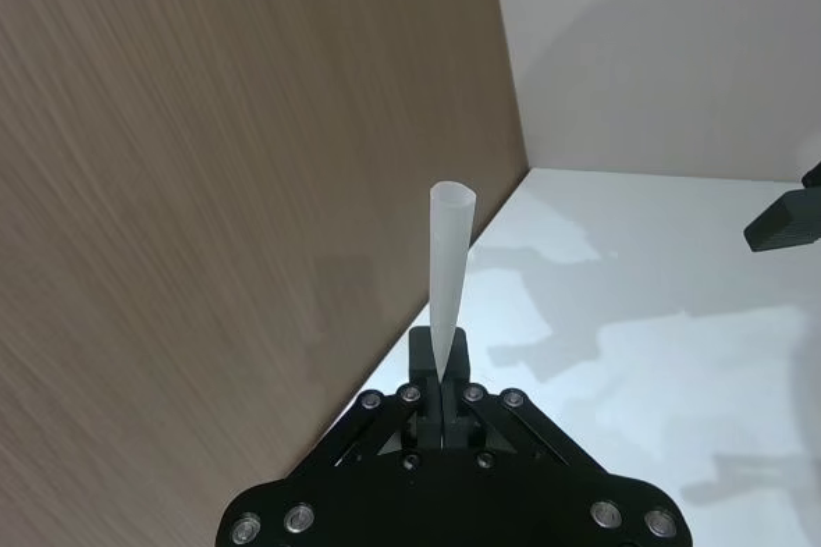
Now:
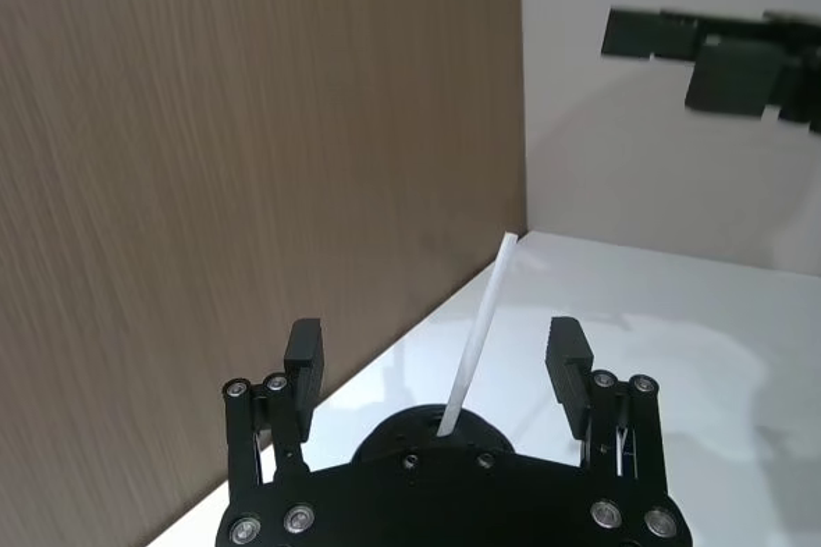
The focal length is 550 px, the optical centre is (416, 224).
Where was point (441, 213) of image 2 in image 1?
[428, 185]
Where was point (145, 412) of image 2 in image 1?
[135, 505]
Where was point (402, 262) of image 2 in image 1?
[392, 251]
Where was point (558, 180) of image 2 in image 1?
[555, 111]
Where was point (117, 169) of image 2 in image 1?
[19, 281]
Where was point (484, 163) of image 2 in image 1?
[469, 113]
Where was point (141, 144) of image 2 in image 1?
[40, 243]
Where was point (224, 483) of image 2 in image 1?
hidden
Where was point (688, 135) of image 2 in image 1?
[697, 47]
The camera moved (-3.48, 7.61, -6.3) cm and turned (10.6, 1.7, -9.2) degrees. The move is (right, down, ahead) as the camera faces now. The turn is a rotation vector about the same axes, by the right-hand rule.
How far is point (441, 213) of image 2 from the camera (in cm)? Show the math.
Match in image 1: (428, 185)
Lens distortion: small
Without the rotation = (428, 185) rotated by (-10.6, -1.7, 9.2) degrees = (410, 288)
Parallax in y = 288 − 213 = 75 px
Pixels from centre = 288 − 224 = 64 px
Depth = (focal length × move down − pixels from centre × move ahead) ÷ parallax = (550 × 7.61 − 64 × (-6.3)) ÷ 75 = (4185.5 − (-403.2)) ÷ 75 = 4588.7 ÷ 75 = 61.2 cm
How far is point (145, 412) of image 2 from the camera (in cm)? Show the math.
Match in image 1: (135, 505)
Lens distortion: small
Without the rotation = (135, 505) rotated by (-10.6, -1.7, 9.2) degrees = (24, 595)
Parallax in y = 595 − 412 = 183 px
Pixels from centre = 595 − 224 = 371 px
Depth = (focal length × move down − pixels from centre × move ahead) ÷ parallax = (550 × 7.61 − 371 × (-6.3)) ÷ 183 = (4185.5 − (-2337.3)) ÷ 183 = 6522.8 ÷ 183 = 35.6 cm
